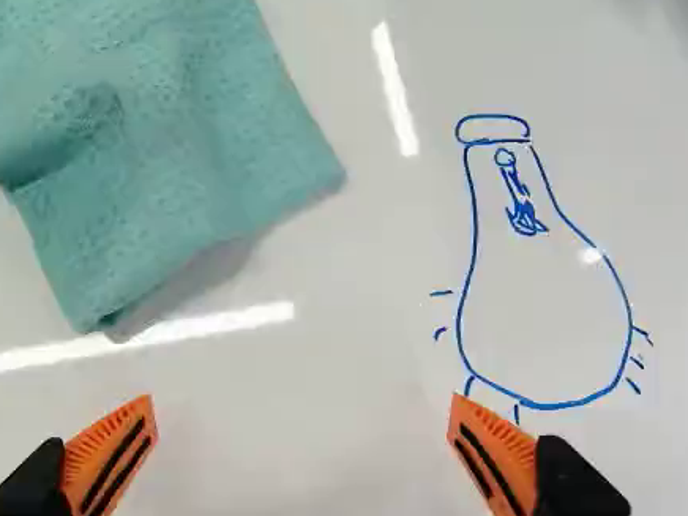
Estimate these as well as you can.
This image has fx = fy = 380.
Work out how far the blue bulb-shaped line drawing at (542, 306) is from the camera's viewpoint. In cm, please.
21.3 centimeters
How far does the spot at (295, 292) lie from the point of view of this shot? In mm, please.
199 millimeters
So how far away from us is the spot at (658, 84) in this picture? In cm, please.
27.1 centimeters
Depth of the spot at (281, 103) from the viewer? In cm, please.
22.4 centimeters
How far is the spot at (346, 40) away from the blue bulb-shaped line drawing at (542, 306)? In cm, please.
19.3 centimeters
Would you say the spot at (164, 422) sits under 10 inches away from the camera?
Yes
